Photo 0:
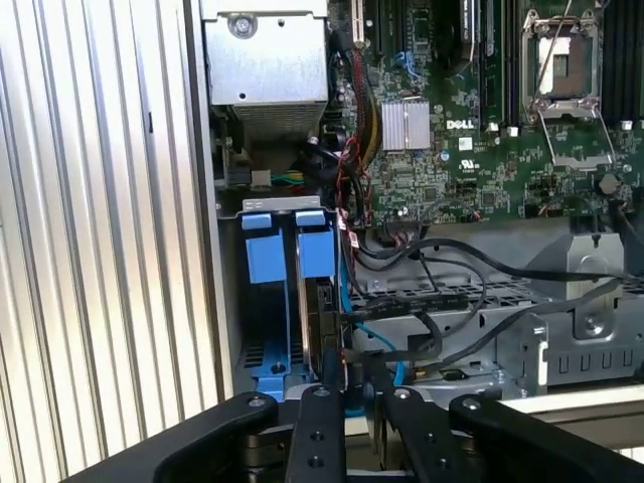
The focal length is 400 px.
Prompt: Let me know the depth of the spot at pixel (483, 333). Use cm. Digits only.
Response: 31.1

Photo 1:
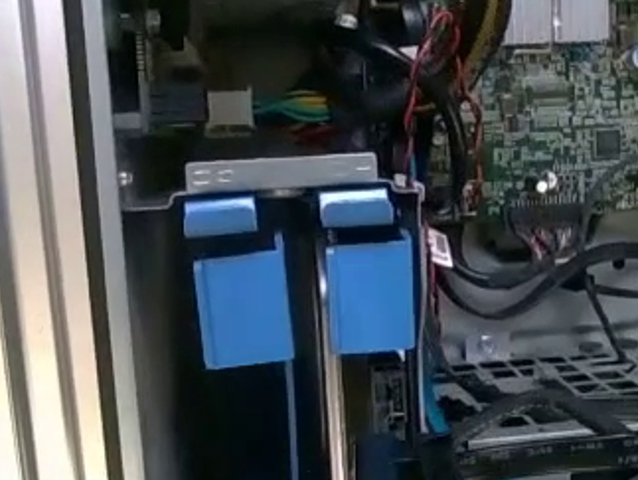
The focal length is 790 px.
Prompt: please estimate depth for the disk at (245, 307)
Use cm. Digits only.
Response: 18.2

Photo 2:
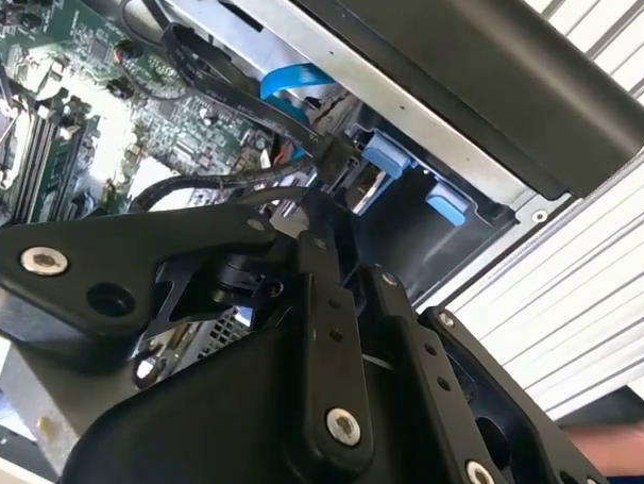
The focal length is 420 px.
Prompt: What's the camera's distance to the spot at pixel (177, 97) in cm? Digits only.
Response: 30.4

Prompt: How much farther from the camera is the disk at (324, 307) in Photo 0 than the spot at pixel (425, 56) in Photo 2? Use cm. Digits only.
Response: 11.3

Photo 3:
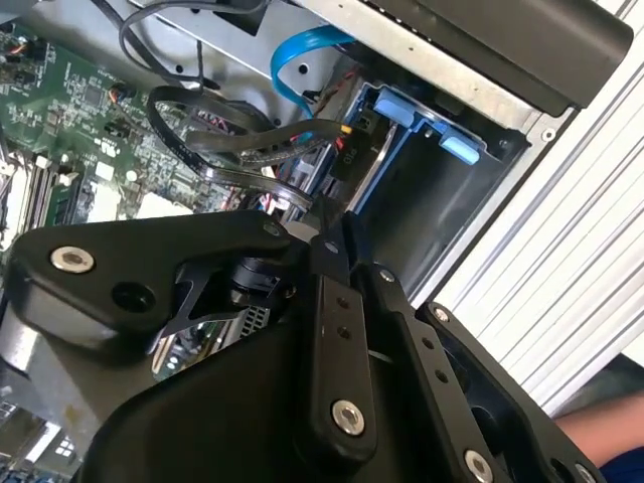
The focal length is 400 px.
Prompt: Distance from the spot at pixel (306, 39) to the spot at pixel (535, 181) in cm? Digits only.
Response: 24.9

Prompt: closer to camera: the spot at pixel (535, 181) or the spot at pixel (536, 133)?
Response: spot at pixel (536, 133)

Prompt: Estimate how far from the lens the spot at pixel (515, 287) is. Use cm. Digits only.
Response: 36.2

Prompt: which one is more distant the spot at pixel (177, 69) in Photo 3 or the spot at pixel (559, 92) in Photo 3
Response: spot at pixel (177, 69) in Photo 3

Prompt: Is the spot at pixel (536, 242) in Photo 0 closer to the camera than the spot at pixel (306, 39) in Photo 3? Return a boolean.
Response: false

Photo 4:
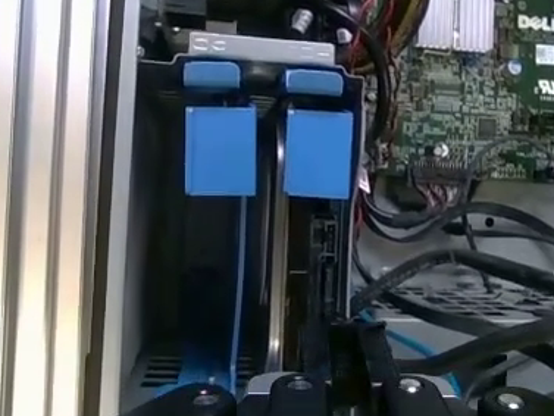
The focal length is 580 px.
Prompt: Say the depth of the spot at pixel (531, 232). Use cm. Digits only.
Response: 34.0

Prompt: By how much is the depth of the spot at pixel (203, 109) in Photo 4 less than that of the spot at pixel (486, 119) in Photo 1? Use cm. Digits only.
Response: 15.0

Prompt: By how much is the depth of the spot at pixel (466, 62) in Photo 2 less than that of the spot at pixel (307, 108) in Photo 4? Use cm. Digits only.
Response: 5.2

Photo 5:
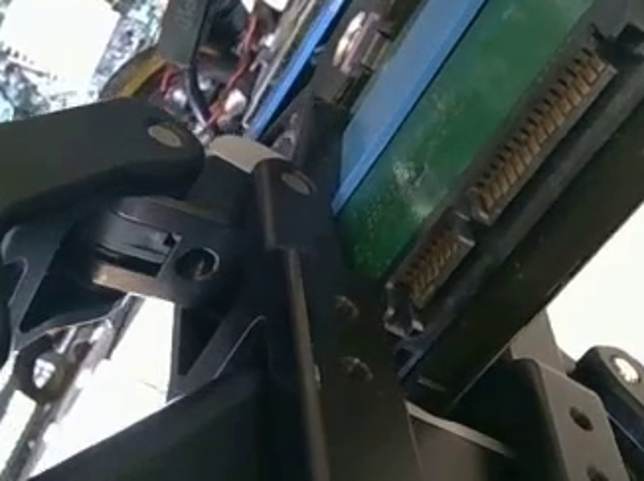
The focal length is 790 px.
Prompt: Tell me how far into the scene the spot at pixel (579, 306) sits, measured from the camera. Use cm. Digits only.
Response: 44.8

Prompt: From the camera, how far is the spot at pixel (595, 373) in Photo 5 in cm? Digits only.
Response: 11.7

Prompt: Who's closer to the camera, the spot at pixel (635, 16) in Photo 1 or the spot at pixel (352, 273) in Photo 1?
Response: spot at pixel (352, 273) in Photo 1

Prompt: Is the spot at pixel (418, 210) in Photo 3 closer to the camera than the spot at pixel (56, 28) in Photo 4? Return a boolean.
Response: true

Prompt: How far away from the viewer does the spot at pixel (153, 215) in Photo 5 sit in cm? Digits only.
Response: 10.2

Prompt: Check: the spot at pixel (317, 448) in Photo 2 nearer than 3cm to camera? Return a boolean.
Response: false

